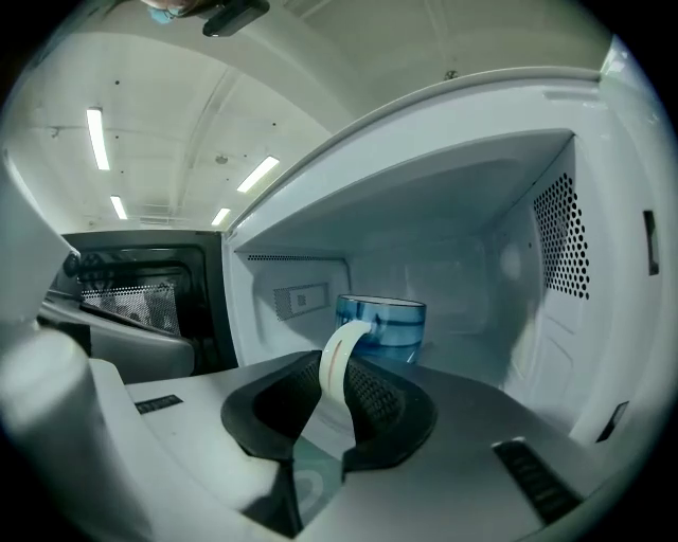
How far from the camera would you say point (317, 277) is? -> 0.319 m.
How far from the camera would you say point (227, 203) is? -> 4.162 m.
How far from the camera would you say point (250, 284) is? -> 0.190 m.
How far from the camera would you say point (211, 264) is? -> 0.164 m.
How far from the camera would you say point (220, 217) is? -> 3.628 m.
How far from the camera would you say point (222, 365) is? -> 0.164 m.
